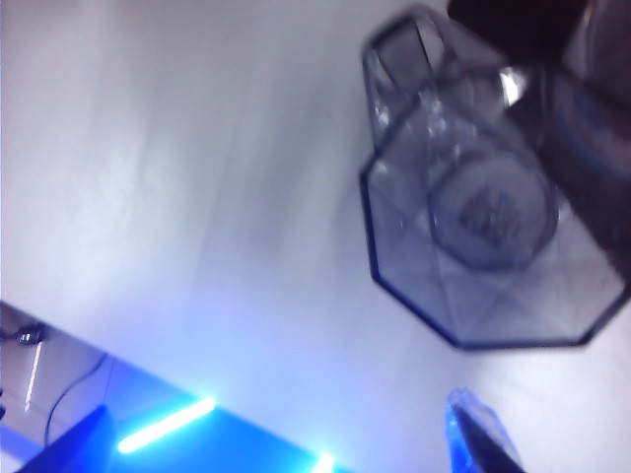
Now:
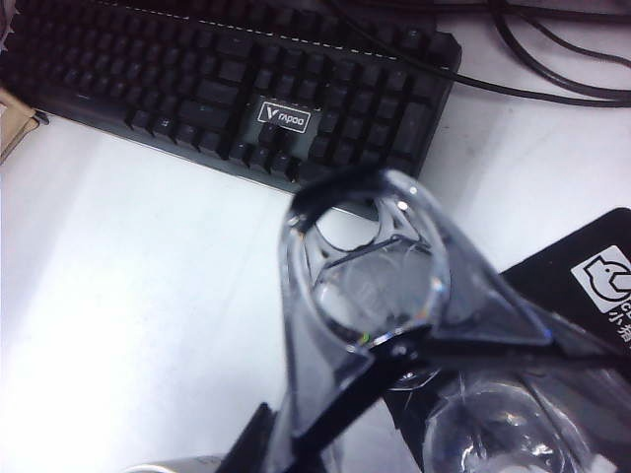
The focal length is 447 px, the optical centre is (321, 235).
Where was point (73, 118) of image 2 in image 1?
out of view
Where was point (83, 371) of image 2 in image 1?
[75, 113]
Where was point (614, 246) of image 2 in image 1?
out of view
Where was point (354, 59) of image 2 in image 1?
out of view
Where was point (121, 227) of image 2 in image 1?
out of view
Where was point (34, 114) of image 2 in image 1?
out of view
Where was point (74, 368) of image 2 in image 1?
[64, 111]
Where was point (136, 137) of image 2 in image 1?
out of view
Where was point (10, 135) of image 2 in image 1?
out of view
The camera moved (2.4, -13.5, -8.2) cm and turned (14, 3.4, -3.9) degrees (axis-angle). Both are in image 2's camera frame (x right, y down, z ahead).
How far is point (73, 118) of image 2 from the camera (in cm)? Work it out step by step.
Match in image 1: out of view, so can't triangulate
Depth ≈ 42.0 cm
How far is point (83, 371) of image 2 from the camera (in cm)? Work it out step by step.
Match in image 1: (75, 113)
Lens distortion: small
Corrected for the turn = (75, 113) rotated by (-14, -3.4, 3.9) degrees = (55, 206)
Shift in y = 206 - 371 = -165 px
Pixels from centre = 206 - 235 = -29 px
Depth = (focal length · move down - pixels from centre · move ahead) / shift = (447 · (-13.5) - (-29) · (-8.2)) / (-165) = (-6034.5 - 237.8) / (-165) = -6272.3 / (-165) = 38.0 cm
